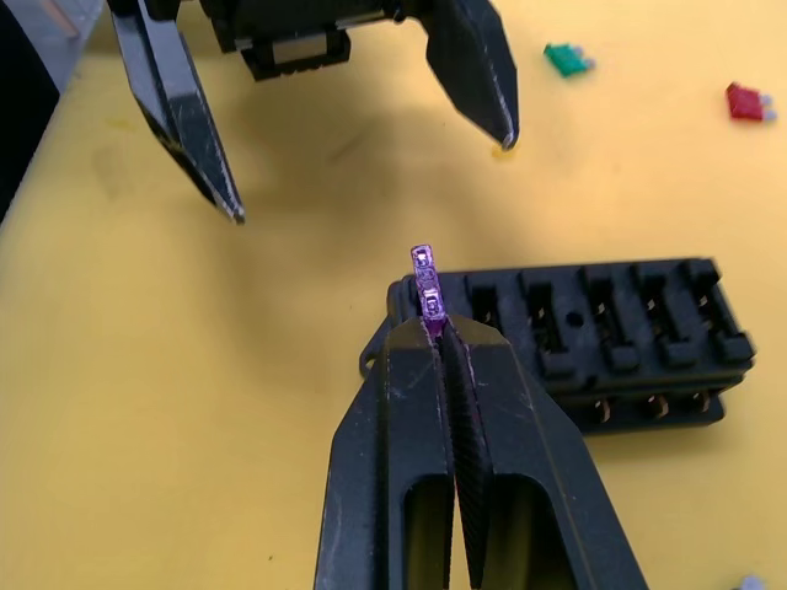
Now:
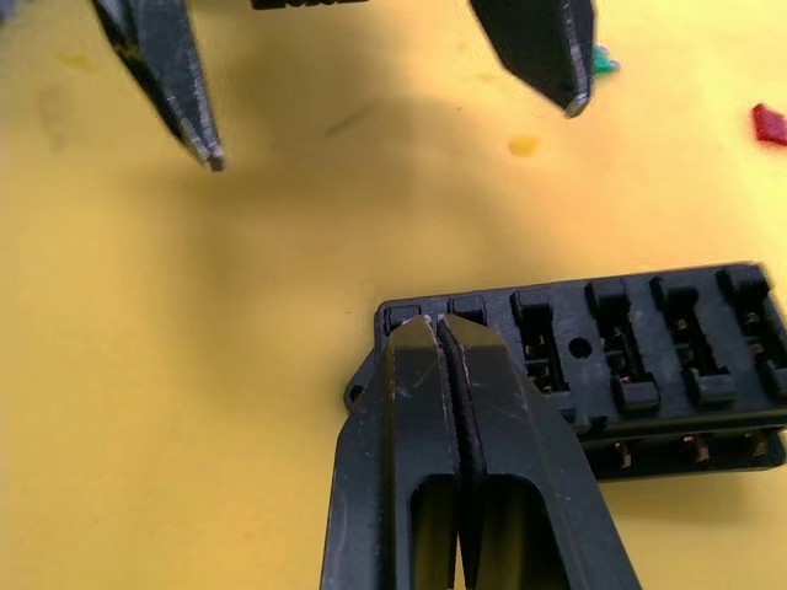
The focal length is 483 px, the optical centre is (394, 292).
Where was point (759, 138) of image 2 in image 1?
[733, 116]
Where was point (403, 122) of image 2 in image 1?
[397, 142]
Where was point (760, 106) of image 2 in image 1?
[733, 85]
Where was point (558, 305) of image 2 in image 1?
moved
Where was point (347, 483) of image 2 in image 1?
on the gripper
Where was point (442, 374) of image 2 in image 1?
on the gripper
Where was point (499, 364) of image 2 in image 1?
on the gripper
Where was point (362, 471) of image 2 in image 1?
on the gripper
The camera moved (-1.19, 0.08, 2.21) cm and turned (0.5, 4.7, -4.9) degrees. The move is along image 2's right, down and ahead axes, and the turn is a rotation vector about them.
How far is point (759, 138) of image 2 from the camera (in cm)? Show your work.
Match in image 1: (733, 116)
Lens distortion: small
Corrected for the turn = (733, 116) rotated by (-0.5, -4.7, 4.9) degrees = (689, 156)
Parallax in x = 689 - 759 = -70 px
Pixels from centre = 689 - 394 = 295 px
Depth = (focal length · move right - pixels from centre · move ahead) / parallax = (483 · (-1.19) - 295 · 2.21) / (-70) = (-574.77 - 651.95) / (-70) = -1226.72 / (-70) = 17.5 cm
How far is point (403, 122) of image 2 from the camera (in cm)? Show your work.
Match in image 1: (397, 142)
Lens distortion: small
Corrected for the turn = (397, 142) rotated by (-0.5, -4.7, 4.9) degrees = (370, 145)
Parallax in x = 370 - 403 = -33 px
Pixels from centre = 370 - 394 = -24 px
Depth = (focal length · move right - pixels from centre · move ahead) / parallax = (483 · (-1.19) - (-24) · 2.21) / (-33) = (-574.77 - (-53.04)) / (-33) = -521.73 / (-33) = 15.8 cm
